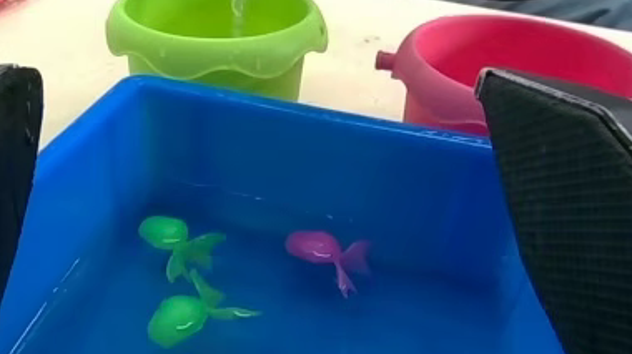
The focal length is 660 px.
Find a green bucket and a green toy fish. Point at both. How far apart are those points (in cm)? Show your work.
Green bucket: pixel (150, 32), depth: about 34.8 cm
Green toy fish: pixel (165, 231), depth: about 31.3 cm
Offset in the image plane: about 10.0 cm
Depth offset = 34.8 - 31.3 = 3.5 cm
Straight-line distance = sqrt(offset in the image plane^2 + depth offset^2) = sqrt(10.0^2 + 3.5^2) = 10.6 cm
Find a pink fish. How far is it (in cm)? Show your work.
Pixel: (313, 246)
Opposite edges: (307, 231), (361, 273)
Span in pixels = sqrt((361 - 307)^2 + (273 - 231)^2) = 68 px
Physical span: about 3.1 cm
Depth = focal length * physical span / span in pixels = 660 * 3.1 / 68 = 30.1 cm
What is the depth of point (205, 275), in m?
0.302
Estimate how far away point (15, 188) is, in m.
0.084
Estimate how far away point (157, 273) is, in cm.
30.1
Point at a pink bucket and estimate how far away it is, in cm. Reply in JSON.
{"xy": [453, 52], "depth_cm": 37.7}
